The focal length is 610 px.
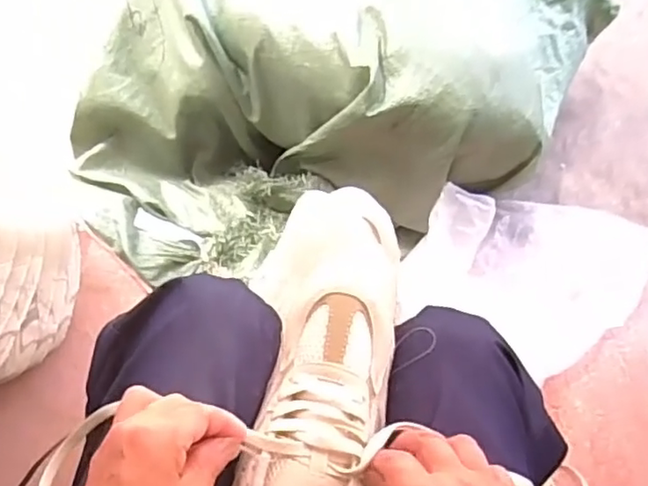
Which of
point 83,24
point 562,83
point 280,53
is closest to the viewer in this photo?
point 280,53

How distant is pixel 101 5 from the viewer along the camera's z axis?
1223 mm

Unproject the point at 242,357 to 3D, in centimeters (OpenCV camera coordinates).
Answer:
(-5.3, 7.4, 38.6)

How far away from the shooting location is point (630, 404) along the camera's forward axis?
0.93 meters

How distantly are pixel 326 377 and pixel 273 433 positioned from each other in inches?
1.93

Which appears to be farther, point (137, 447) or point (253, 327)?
point (253, 327)

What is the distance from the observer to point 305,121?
86.6cm

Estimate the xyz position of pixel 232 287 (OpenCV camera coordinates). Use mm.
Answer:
(-66, 32, 432)

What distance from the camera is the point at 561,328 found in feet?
3.10

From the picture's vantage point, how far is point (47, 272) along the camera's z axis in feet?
2.45

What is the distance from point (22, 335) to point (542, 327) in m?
0.73

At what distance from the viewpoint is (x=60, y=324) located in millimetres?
773

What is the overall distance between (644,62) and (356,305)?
113.6cm

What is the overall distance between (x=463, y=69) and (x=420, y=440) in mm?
544

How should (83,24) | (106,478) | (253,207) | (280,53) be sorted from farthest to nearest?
1. (83,24)
2. (253,207)
3. (280,53)
4. (106,478)

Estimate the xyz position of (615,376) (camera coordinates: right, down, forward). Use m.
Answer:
(0.426, 0.200, 0.946)

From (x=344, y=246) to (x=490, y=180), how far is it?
0.47m

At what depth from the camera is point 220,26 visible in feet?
2.74

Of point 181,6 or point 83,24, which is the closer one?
point 181,6

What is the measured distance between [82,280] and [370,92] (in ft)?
1.64

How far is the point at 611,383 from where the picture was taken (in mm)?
940

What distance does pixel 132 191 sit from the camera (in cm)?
90.6

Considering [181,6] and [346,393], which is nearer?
[346,393]
